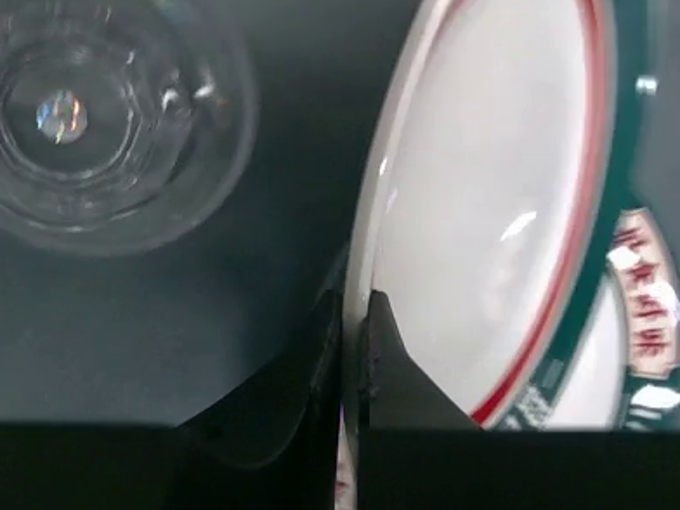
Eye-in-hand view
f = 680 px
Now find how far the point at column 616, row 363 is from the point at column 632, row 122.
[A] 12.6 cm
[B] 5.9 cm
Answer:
A
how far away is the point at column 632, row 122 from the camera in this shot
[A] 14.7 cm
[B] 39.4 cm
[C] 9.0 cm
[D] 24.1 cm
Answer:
D
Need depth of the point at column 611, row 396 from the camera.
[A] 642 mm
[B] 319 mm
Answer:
B
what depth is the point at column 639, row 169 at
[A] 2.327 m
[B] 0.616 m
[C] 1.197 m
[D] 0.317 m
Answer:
D
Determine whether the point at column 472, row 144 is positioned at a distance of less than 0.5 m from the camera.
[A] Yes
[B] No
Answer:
A
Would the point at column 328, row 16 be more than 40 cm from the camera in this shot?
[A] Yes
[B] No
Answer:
B
